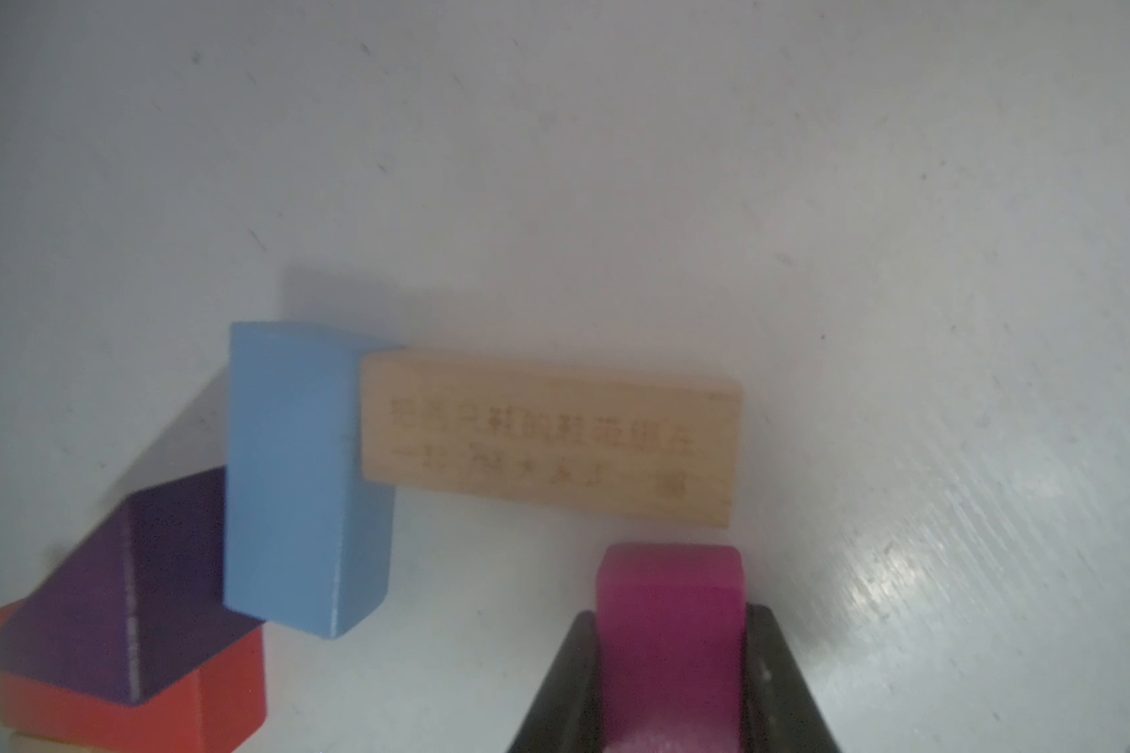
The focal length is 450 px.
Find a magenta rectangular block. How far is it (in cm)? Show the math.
Location: (668, 617)
Edge pixels: (599, 646), (742, 649)
Size in pixels = √((742 − 599)² + (649 − 646)²) = 143 px
Physical size ≈ 2.5 cm
Distance = focal length × physical size / size in pixels = 450 × 2.5 / 143 = 7.9 cm
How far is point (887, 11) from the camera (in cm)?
7.6
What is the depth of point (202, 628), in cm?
9.2
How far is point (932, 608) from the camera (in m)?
0.09
